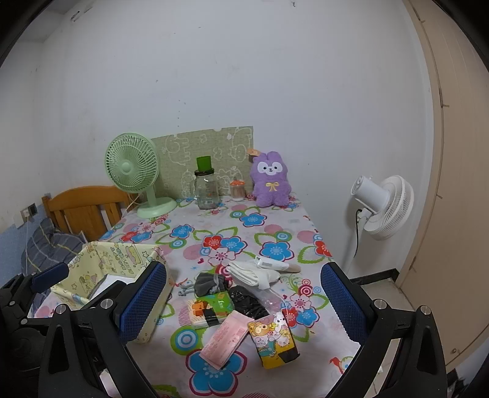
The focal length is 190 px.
A robot must accept the correct claim about distance to the camera. Which does it accept: the white floor fan at (382, 206) is nearer or the grey drawstring pouch is nearer?
[A] the grey drawstring pouch is nearer
[B] the white floor fan is nearer
A

True or false: from the camera, it is false that the grey drawstring pouch is right of the green desk fan at (134, 171)?
[A] false
[B] true
A

Pushing the yellow cartoon-print fabric box at (119, 260) from its left side in the image, would it travel toward the edge or the middle of the photo?
[A] the edge
[B] the middle
B

Were this image turned on its side counterclockwise, would the grey drawstring pouch be shown below or above the white floor fan at (382, 206)?
[A] below
[B] above
A

Turn the picture a full 360 degrees. Is the purple plush bunny now to the left or right of the green desk fan at (134, 171)?
[A] left
[B] right
B

In standard pixel coordinates, does the white floor fan at (382, 206) have a larger x-coordinate than the pink packet at (224, 339)?
[A] no
[B] yes
B

